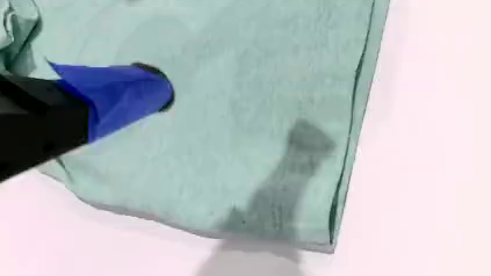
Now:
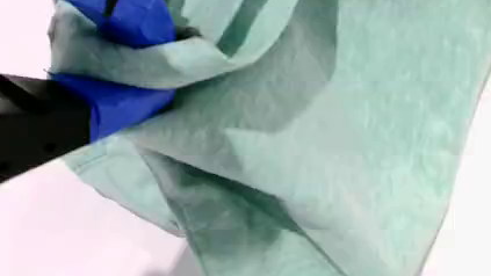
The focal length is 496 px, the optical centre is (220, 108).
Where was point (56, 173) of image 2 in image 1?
out of view
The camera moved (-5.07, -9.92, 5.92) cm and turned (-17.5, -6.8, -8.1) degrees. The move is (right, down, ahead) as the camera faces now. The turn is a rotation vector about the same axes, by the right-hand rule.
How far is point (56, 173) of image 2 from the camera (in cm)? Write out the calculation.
Match in image 1: out of view, so can't triangulate
Estimated depth: about 23.6 cm
